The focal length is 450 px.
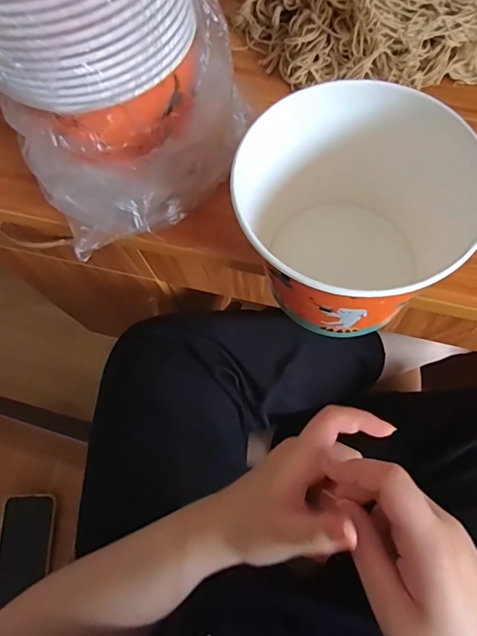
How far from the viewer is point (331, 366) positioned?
0.563 m

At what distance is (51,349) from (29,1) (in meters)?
1.656

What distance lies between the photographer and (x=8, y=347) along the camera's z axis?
1.773 m

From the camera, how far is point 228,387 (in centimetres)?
54.4

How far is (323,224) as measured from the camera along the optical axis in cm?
40.2

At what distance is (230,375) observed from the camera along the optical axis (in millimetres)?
543

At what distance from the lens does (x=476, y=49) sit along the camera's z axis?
434mm

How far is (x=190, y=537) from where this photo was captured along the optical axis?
339 millimetres

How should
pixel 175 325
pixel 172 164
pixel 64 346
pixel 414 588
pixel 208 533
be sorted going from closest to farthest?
pixel 414 588 < pixel 208 533 < pixel 172 164 < pixel 175 325 < pixel 64 346

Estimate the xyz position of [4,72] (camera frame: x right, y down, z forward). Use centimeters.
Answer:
(-15.0, -15.8, 28.9)

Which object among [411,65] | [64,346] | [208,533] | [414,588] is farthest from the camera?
[64,346]

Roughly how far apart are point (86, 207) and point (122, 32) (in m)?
0.170

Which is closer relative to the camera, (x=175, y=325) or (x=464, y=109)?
(x=464, y=109)

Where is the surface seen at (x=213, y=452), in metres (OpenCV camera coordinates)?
(-0.029, 0.165, 0.569)

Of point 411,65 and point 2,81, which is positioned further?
point 411,65

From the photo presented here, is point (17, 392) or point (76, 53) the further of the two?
point (17, 392)

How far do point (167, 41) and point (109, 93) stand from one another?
0.177 ft

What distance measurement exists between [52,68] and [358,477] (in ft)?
1.040

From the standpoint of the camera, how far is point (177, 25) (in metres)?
0.306

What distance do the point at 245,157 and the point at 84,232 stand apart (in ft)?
0.684

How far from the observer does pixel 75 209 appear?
1.362ft

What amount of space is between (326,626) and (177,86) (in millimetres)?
462

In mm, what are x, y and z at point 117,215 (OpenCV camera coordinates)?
(-110, -95, 417)
